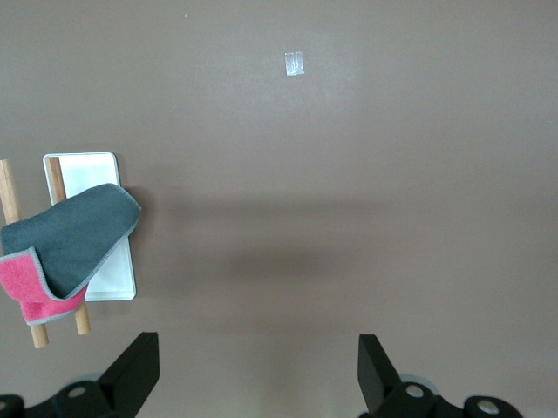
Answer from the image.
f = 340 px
What's the range from the camera to the spot at (244, 104)? In cm, please.
Approximately 49.0cm.
How far are the spot at (89, 258) and the spot at (388, 145) from each other? In cm, please.
Approximately 44.4cm.
Which sits in front relative to the camera, the spot at (199, 318) or the spot at (92, 213)?
The spot at (92, 213).
So how far away from us is the spot at (353, 159) in this picture? In cm, please.
Approximately 50.8cm.
What's the camera's distance to the spot at (388, 145)? In cm, please.
Approximately 50.3cm.
